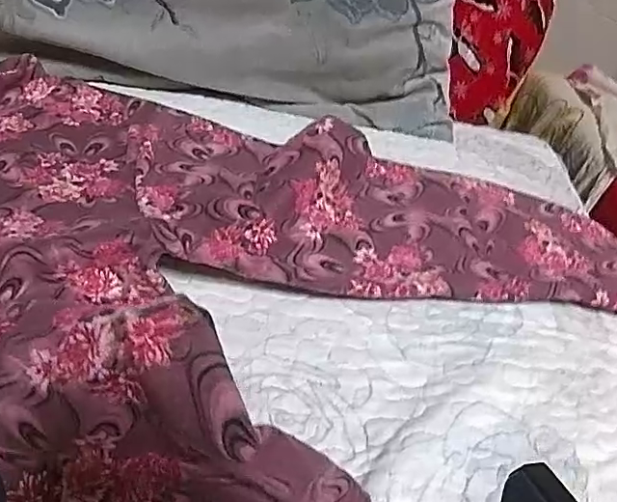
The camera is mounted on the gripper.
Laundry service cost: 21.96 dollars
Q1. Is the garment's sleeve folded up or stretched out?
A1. Stretched out

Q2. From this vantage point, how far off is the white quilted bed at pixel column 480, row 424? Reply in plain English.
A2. 284 mm from the camera.

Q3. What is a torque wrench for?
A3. A torque wrench tightens a nut or bolt to a set torque.

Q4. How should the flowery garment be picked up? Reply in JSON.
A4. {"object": "flowery garment", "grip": "pinch a raised fold of the fabric", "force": "gentle", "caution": "avoid catching the bedding underneath"}

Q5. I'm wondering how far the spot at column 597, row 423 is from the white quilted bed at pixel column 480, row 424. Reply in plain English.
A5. I get 83 mm.

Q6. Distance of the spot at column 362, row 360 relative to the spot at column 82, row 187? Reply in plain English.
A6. My estimate is 208 mm.

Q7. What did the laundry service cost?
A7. The laundry service cost 21.96 dollars.

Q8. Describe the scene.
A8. A mauve garment with pink flowers and dark swirls is spread over a white quilted surface, one sleeve reaching to the right. Behind it are a grey patterned pillow and a bright red patterned fabric item. A dark gripper tip shows at the bottom edge.

